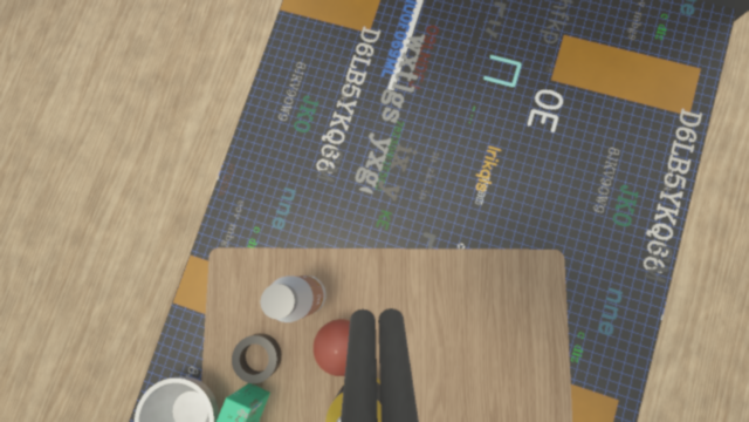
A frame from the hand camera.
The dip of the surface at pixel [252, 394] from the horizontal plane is 90°.
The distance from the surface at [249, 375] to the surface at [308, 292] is 132 millimeters.
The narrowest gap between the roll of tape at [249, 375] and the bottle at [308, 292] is 38 millimeters.
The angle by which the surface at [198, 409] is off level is 0°.
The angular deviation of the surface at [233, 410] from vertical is 90°.
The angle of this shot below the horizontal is 81°.
